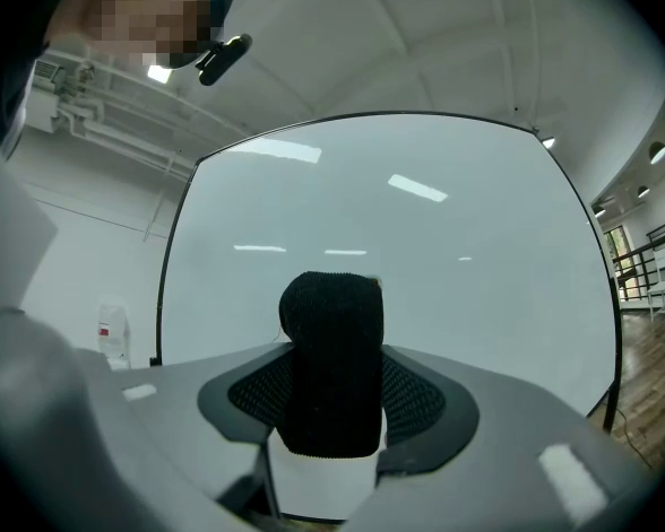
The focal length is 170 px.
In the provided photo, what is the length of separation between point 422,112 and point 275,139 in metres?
0.432

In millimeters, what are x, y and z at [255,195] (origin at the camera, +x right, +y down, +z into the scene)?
(-168, -151, 335)

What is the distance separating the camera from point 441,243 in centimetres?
24.7

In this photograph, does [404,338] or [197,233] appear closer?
[404,338]

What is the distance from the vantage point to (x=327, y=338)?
3.57 inches

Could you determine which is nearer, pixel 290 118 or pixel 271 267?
pixel 271 267

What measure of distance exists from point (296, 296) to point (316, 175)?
30.3 cm

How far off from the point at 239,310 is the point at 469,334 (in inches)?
14.50

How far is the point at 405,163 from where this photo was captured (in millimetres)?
305

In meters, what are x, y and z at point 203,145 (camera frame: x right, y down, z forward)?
(-1.697, -1.563, 1.627)

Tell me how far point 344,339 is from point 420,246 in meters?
0.221

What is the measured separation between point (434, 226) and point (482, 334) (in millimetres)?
189

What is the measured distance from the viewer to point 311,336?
93mm

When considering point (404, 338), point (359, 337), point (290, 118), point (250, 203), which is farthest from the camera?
point (290, 118)

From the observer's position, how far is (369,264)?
25.6 cm

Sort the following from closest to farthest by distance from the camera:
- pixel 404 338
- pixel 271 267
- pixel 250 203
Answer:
pixel 404 338 < pixel 271 267 < pixel 250 203

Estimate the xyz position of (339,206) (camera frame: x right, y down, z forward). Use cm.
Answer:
(1.3, -10.7, 29.4)

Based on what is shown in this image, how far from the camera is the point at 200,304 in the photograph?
0.284 meters

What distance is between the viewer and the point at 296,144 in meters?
0.368

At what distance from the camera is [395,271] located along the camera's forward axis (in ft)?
0.810

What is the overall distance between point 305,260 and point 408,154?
1.035ft

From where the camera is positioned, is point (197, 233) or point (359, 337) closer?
point (359, 337)

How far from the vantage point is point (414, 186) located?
285 millimetres
